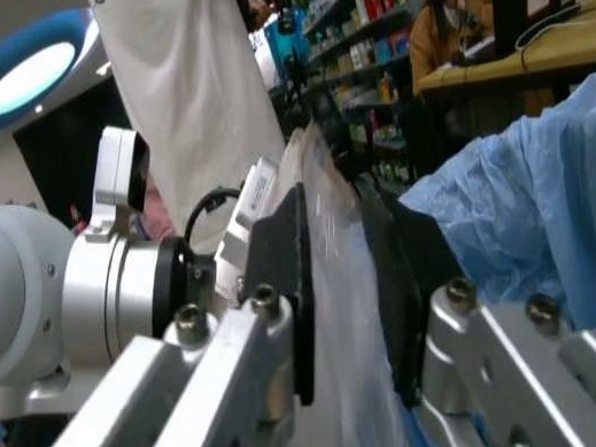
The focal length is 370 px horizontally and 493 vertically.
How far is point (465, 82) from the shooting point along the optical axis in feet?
4.640

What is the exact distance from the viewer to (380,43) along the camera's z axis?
2615mm

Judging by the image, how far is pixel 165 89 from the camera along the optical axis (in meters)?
0.756

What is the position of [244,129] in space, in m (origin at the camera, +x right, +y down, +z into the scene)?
(-0.118, -0.155, 0.810)

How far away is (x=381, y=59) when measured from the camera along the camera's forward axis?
101.11 inches

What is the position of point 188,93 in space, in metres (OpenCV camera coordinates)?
(-0.228, -0.204, 0.771)

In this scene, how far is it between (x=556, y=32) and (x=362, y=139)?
167.5 centimetres

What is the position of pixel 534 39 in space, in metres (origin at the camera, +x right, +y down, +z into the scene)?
(0.806, -0.469, 1.245)

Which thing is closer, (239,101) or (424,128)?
(239,101)

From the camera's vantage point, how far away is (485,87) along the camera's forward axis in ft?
4.420

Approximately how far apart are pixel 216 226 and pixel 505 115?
53.35 inches

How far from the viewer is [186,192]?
81.3 centimetres

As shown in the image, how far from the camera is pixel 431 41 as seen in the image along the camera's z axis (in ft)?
5.893

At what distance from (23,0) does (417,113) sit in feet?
14.654

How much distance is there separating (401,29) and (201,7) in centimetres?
204.5

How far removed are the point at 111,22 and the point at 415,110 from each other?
4.747 ft

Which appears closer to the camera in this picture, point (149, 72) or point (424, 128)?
point (149, 72)

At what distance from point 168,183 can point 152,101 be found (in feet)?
0.432

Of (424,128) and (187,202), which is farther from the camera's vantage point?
(424,128)

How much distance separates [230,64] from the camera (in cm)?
78.7

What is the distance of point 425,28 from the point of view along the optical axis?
5.938 feet
